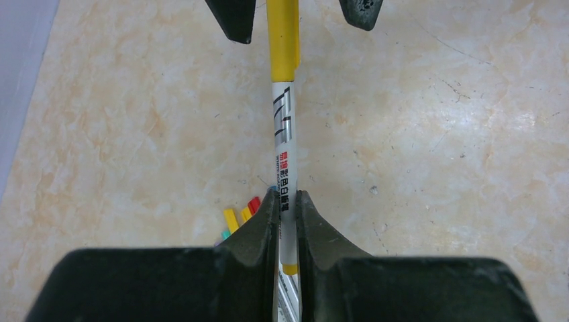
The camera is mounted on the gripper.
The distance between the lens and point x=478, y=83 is 286 mm.
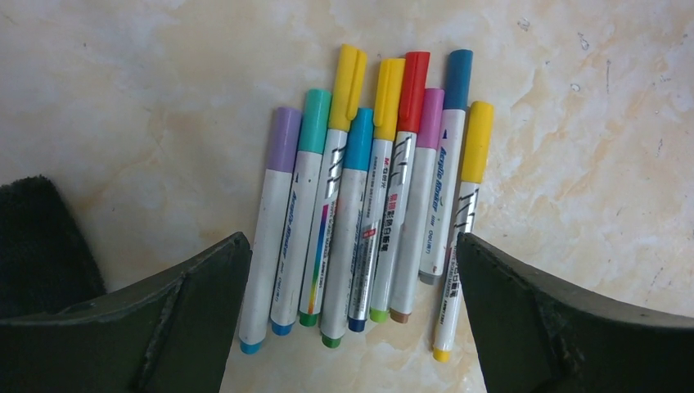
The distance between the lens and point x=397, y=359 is 199 mm.
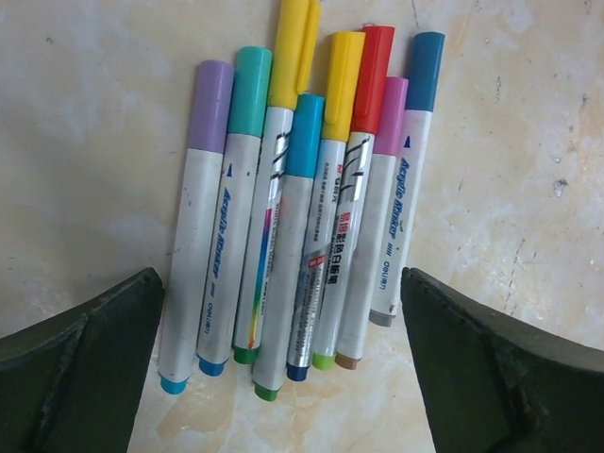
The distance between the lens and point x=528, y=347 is 80 mm.
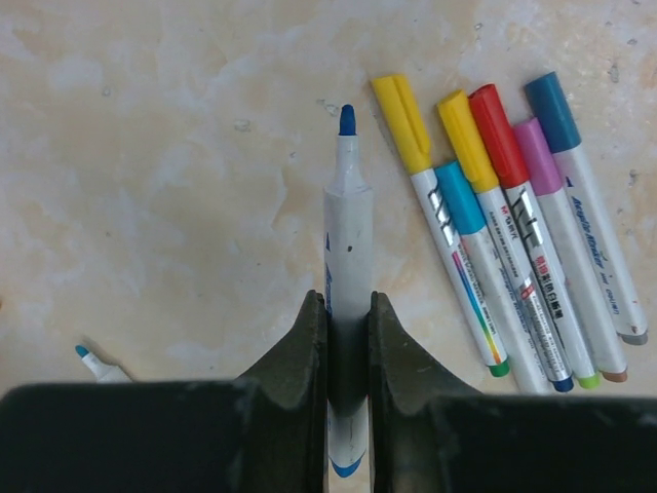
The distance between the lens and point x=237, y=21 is 184 mm.
